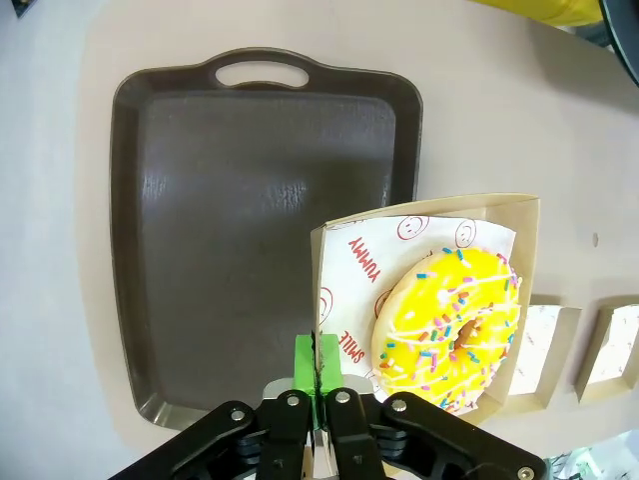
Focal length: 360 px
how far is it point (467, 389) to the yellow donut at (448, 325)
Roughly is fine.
5 cm
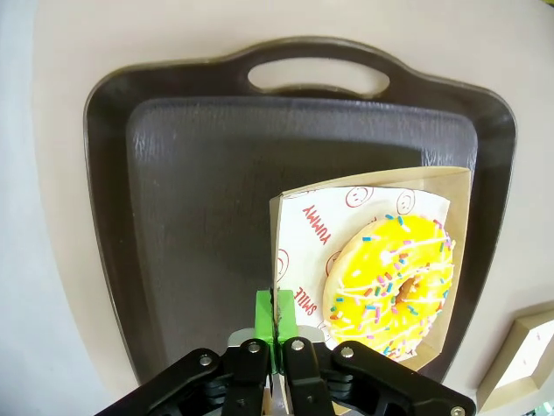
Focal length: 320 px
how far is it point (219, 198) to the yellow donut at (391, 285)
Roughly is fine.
12 cm
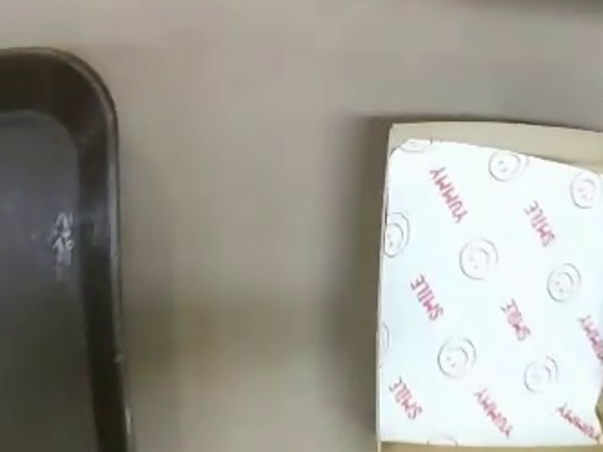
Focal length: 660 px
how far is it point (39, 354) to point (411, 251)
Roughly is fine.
16 cm
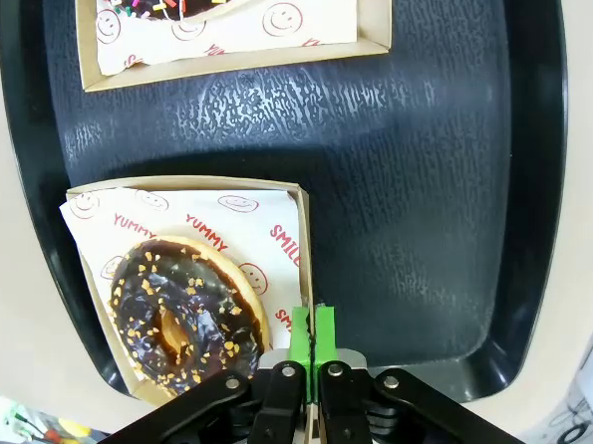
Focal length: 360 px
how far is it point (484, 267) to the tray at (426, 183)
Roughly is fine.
6 cm
